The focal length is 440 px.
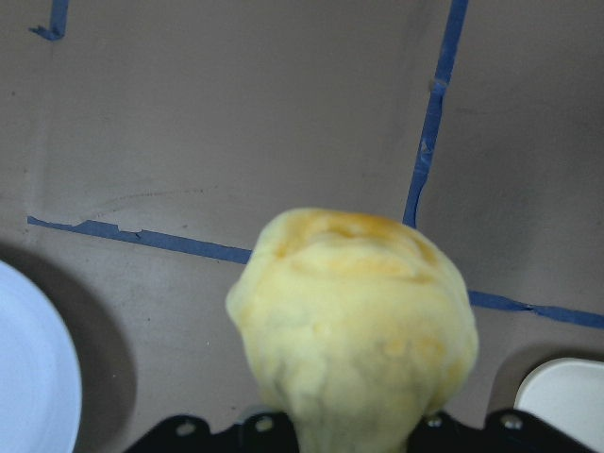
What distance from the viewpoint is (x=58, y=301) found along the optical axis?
0.987ft

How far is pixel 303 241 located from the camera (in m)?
0.123

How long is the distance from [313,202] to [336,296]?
0.591 feet

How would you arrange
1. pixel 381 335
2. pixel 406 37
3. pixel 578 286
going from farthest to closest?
pixel 578 286 → pixel 406 37 → pixel 381 335

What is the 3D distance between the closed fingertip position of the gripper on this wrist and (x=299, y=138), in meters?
0.169

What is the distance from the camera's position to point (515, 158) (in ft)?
0.934

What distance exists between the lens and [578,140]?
0.283 meters

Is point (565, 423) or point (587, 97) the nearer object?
point (587, 97)

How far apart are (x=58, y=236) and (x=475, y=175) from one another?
279 millimetres

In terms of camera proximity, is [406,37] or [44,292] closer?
[406,37]

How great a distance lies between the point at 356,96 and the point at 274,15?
2.80 inches

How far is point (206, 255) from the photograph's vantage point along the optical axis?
0.294 m

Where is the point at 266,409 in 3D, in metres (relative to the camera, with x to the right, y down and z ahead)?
(-0.011, 0.052, 0.125)

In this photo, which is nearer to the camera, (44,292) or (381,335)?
(381,335)

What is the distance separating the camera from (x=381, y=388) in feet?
0.352

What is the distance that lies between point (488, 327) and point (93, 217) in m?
0.276

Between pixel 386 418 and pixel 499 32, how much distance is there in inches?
10.05

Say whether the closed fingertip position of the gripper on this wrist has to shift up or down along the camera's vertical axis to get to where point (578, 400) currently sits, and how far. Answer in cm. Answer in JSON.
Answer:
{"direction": "down", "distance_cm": 6.4}

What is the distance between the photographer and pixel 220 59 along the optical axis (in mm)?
276

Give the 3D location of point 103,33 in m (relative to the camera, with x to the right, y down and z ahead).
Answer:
(-0.125, -0.121, 0.274)

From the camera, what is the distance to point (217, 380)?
1.010ft

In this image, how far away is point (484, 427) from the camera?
0.347ft

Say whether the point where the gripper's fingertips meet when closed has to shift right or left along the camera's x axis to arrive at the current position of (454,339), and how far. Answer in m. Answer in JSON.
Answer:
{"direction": "right", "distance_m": 0.026}

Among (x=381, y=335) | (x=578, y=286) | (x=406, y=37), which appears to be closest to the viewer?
(x=381, y=335)

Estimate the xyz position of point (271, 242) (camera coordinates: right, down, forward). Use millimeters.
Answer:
(-10, 5, 133)

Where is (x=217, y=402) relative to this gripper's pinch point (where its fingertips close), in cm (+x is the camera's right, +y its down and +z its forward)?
(-7.3, 6.7, 15.0)

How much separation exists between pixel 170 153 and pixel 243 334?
192 millimetres
